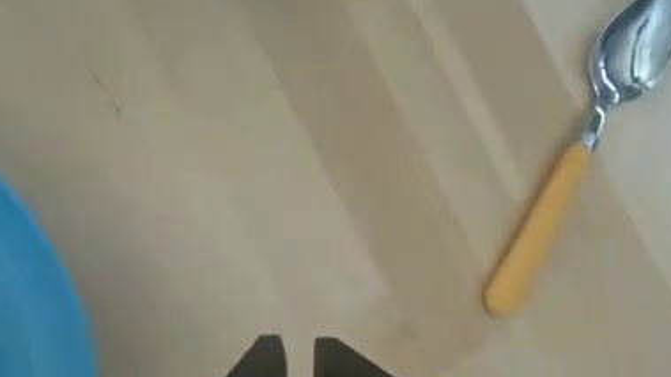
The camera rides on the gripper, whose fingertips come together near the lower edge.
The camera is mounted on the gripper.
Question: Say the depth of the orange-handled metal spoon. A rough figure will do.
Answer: Approx. 12 inches.

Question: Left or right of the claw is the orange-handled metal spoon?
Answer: Right.

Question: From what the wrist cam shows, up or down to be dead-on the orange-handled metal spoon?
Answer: Up.

